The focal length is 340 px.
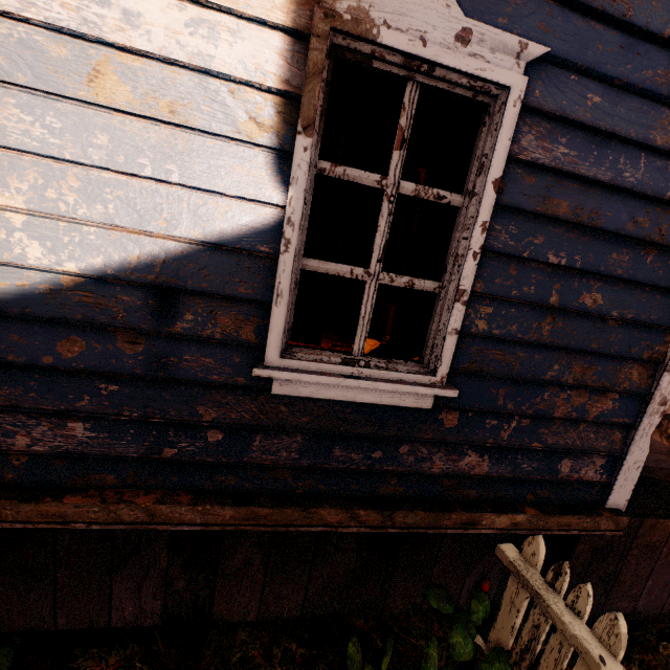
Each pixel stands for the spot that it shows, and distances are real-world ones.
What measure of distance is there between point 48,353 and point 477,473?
2.29 metres

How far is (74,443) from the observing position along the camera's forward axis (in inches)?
61.4

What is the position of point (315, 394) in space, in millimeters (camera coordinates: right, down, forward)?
(-95, 291, 1646)

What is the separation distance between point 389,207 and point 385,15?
712 mm

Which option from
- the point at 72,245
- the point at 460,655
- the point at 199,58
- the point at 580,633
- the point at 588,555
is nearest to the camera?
the point at 199,58

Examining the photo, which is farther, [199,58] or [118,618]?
[118,618]

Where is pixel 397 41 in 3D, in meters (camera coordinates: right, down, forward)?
(0.25, -1.17, 1.34)

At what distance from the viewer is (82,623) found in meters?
1.94

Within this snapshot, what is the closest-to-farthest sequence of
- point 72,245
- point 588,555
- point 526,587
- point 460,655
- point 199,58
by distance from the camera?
1. point 199,58
2. point 72,245
3. point 526,587
4. point 460,655
5. point 588,555

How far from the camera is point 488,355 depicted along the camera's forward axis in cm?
183

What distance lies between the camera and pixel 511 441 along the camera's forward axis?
2.00 m

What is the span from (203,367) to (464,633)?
86.0 inches

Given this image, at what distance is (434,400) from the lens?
183 cm

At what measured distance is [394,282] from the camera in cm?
168

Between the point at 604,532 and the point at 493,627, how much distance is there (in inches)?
37.3

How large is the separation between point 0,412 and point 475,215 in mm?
2335

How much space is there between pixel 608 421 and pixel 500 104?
1.93m

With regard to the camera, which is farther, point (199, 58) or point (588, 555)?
point (588, 555)

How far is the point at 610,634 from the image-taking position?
1.51 m

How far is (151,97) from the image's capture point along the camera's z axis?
128 centimetres

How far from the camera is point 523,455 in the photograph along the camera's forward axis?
2.05 m

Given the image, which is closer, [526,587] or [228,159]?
[228,159]

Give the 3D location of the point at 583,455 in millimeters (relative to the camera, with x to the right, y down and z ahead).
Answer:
(1592, 774, 2145)
